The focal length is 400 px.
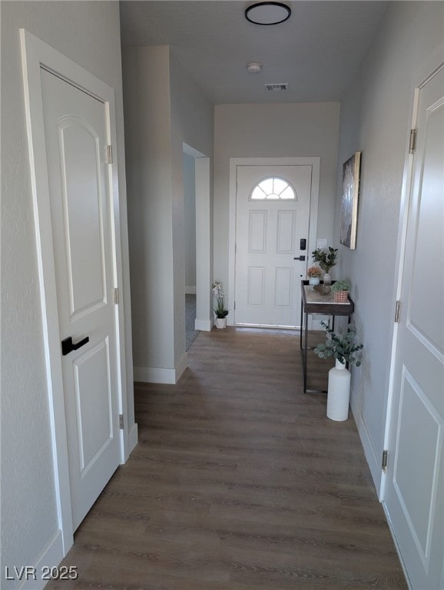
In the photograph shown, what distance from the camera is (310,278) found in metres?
3.77

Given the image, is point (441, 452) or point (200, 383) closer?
point (441, 452)

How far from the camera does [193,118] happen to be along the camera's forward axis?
3920mm

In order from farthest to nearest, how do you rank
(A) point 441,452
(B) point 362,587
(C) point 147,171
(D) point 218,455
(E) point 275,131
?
(E) point 275,131 → (C) point 147,171 → (D) point 218,455 → (B) point 362,587 → (A) point 441,452

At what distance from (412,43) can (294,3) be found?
0.88 metres

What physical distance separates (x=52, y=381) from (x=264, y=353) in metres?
2.94

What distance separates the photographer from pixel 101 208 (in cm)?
206

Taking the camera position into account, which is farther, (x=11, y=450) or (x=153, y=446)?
(x=153, y=446)

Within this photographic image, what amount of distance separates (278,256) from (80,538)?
12.5ft

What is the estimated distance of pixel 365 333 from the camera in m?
2.71

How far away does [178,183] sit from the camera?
3.44 meters

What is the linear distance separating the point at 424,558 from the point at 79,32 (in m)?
2.56

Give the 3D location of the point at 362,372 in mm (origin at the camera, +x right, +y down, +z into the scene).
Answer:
(975, 542, 2795)

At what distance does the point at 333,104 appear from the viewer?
15.1 ft

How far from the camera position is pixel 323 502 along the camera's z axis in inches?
84.4

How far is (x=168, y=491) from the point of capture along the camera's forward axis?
222cm

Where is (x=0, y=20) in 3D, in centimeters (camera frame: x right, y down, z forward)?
(-71, -88, 129)

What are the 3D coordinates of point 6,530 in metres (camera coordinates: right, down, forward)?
(-0.76, 0.83, 1.41)

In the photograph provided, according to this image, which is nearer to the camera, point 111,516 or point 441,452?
point 441,452

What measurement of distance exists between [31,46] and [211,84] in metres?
2.86

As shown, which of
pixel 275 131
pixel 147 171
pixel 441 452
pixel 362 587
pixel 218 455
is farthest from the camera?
pixel 275 131

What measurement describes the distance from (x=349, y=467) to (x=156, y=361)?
1843mm

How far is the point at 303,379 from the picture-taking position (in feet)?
12.0
